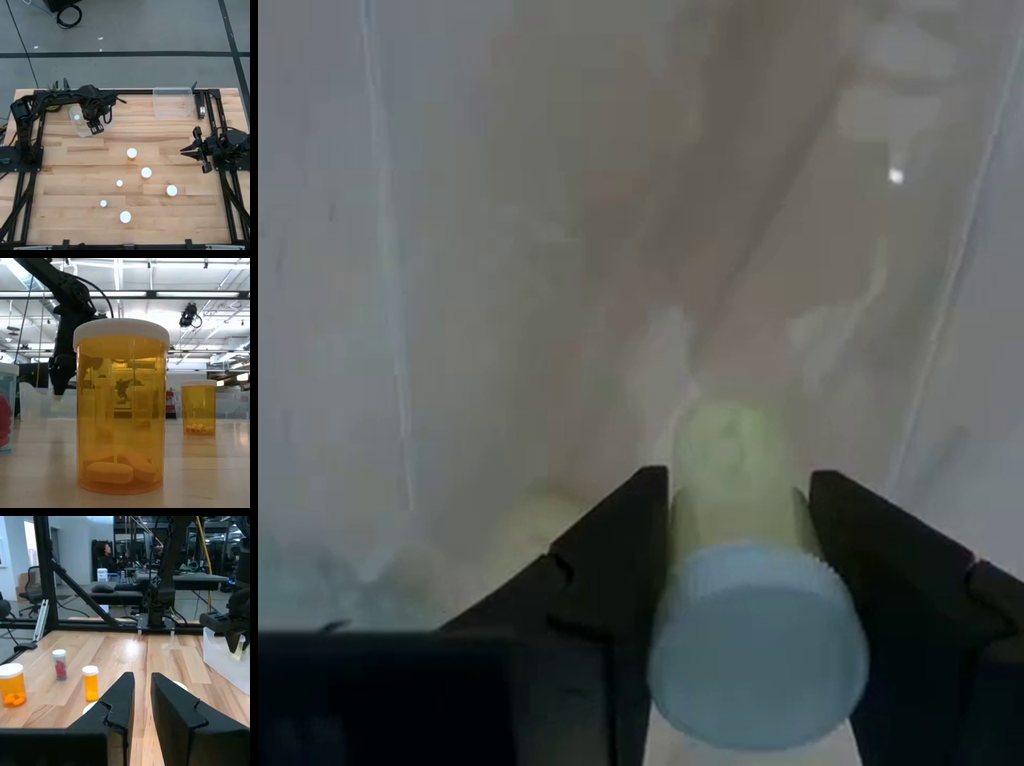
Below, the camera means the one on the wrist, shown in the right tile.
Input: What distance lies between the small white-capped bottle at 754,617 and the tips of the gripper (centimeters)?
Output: 3.7 centimeters
